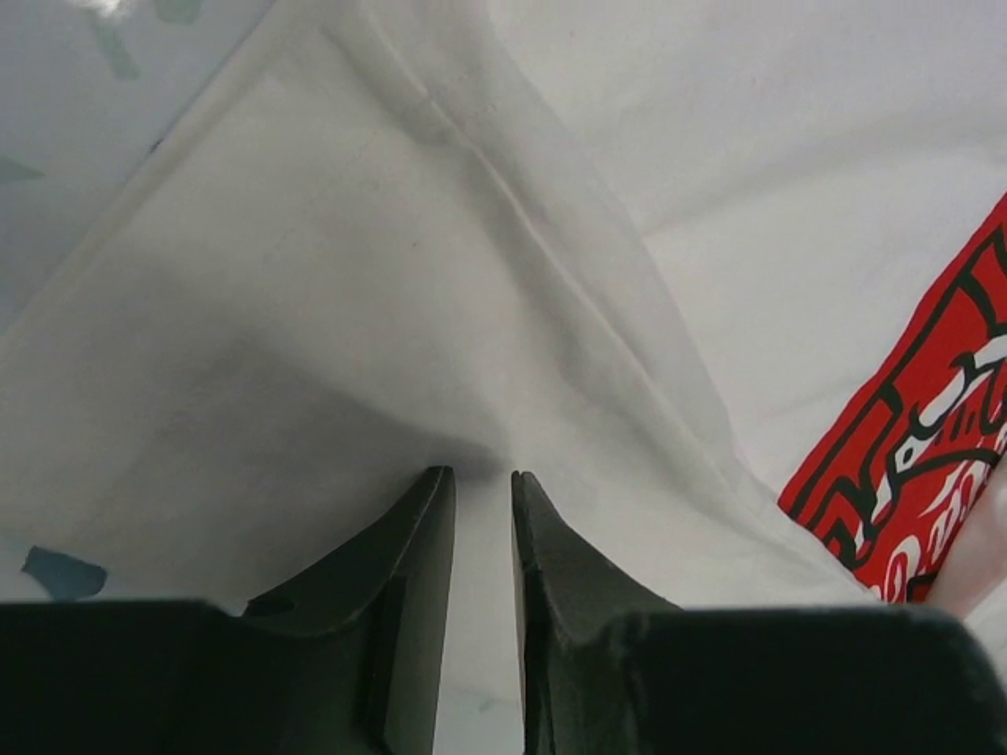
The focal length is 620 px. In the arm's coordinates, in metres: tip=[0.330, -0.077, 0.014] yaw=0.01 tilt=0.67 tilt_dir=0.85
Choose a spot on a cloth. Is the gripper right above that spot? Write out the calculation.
Cloth: pixel (603, 247)
Where the gripper would land: (464, 468)
Offset right in the image ≈ 0.037 m
Offset up in the image ≈ 0.054 m
Image right, in the arm's axes = (cos(yaw), sin(yaw)) = (cos(0.01), sin(0.01)) = (1.000, 0.010)
Image up, in the arm's axes = (-sin(yaw), cos(yaw)) = (-0.010, 1.000)
Move = offset right × image right + offset up × image up = 0.037 × (1.000, 0.010) + 0.054 × (-0.010, 1.000) = (0.036, 0.054) m
Target = tip + move = (0.330, -0.077) + (0.036, 0.054) = (0.366, -0.023) m
Distance to move = √(0.036² + 0.054²) = 0.065 m
Lined up (within 0.02 m)? 0.065 ≥ 0.02, so no
